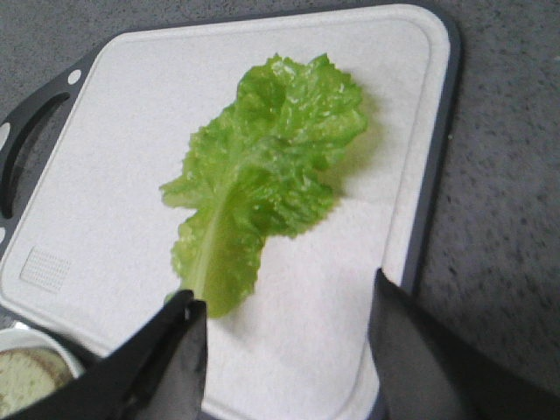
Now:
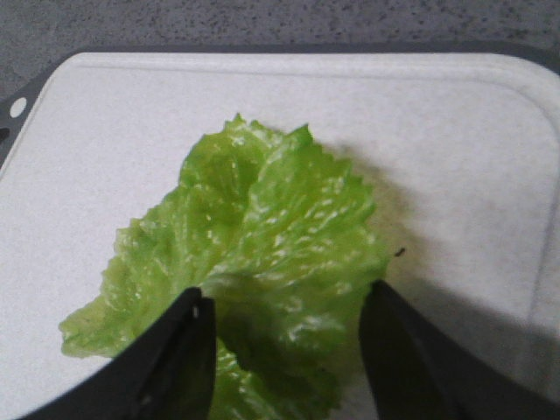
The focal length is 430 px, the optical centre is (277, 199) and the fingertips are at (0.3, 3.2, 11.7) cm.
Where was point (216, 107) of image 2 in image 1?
[234, 54]
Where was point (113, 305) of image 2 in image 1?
[190, 179]
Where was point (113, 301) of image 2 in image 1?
[190, 176]
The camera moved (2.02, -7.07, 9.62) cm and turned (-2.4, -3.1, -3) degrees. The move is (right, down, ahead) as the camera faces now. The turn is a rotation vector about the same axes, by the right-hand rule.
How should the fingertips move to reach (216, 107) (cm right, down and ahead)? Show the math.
In image 1: (234, 54)
Lens distortion: small
Corrected for the turn = (234, 54) rotated by (2.4, 3.1, 3) degrees = (265, 33)
Shift in y = 33 - 107 = -74 px
Pixels from centre = 33 - 199 = -166 px
Depth = (focal length · move down - pixels from centre · move ahead) / shift = (430 · (-7.07) - (-166) · 9.62) / (-74) = (-3040.1 - (-1596.92)) / (-74) = -1443.18 / (-74) = 19.5 cm
Right of the camera = (x - centre x) · depth / focal length = (216 - 277) · 19.5 / 430 = -2.8 cm
Down from the camera = (y - centre y) · depth / focal length = (107 - 199) · 19.5 / 430 = -4.2 cm
Offset = (right, down, depth) - fingertips = (-2.8, -4.2, 19.5) - (0.3, 3.2, 11.7) = (-3.1, -7.4, 7.8) cm
Is that point where the fingertips would close? no
